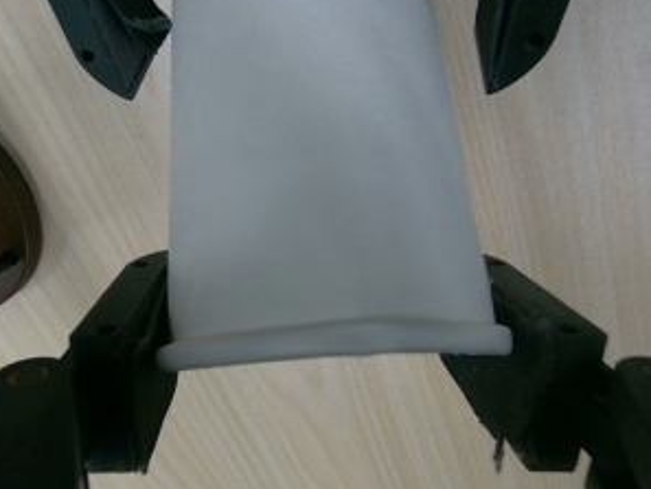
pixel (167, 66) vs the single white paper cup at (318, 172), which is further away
pixel (167, 66)

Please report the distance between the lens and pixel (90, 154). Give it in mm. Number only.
195

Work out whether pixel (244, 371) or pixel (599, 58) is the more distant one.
pixel (244, 371)

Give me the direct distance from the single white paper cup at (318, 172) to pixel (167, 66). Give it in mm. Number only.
152

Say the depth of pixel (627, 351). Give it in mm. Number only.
215

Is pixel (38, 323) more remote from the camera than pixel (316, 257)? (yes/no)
yes

